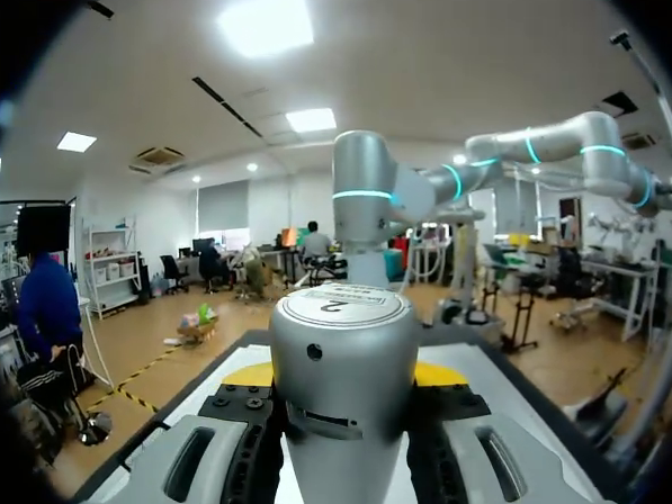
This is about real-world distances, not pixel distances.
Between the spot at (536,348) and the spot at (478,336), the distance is 1.8 metres.
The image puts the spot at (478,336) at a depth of 0.5 metres.
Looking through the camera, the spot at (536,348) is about 1.5 metres away.
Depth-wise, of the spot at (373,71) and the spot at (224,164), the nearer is the spot at (373,71).
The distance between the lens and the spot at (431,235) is 4.5 metres.
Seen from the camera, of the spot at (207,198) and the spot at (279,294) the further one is the spot at (207,198).
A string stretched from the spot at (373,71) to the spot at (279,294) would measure 3.6 metres.
